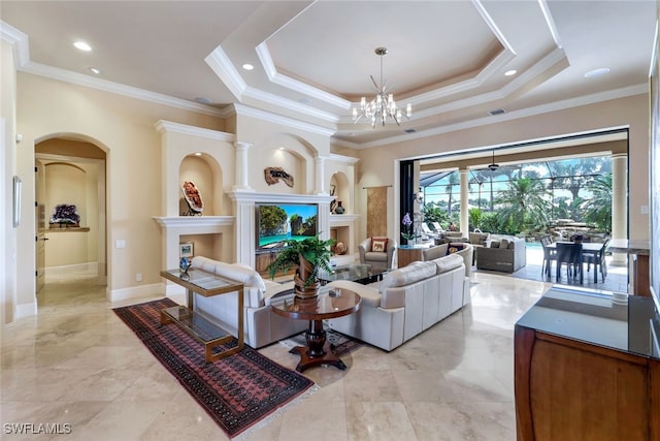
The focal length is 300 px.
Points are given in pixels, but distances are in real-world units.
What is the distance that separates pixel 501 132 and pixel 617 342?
19.7 ft

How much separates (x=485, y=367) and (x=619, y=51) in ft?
13.2

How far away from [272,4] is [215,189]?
3.67m

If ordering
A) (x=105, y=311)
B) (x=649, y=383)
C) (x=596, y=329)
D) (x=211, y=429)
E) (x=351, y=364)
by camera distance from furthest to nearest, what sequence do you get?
(x=105, y=311) > (x=351, y=364) > (x=211, y=429) > (x=596, y=329) > (x=649, y=383)

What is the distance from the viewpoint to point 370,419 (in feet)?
6.91

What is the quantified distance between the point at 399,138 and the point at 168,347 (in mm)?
6752

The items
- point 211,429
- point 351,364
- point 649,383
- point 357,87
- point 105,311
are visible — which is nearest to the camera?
point 649,383

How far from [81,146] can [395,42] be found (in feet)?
20.6

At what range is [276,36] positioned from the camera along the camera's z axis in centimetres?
417

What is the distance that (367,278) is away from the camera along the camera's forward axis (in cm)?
487

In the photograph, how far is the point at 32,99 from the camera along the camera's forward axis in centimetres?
420

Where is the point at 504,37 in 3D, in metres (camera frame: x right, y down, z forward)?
(2.24, -2.34, 3.88)

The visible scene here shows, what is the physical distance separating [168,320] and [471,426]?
11.6ft

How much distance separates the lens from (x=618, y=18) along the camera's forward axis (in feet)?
9.78

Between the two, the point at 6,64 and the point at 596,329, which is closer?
the point at 596,329

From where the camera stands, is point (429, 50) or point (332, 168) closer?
point (429, 50)

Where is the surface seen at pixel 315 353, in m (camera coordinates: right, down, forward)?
(-0.14, 1.26, 2.87)

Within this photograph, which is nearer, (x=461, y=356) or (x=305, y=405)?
(x=305, y=405)

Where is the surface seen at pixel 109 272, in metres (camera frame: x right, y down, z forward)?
(-3.56, 0.83, 4.89)

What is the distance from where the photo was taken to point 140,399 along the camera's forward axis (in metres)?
2.34

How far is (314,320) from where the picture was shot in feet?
8.90

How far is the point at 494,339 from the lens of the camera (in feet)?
11.3

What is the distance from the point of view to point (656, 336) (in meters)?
1.24
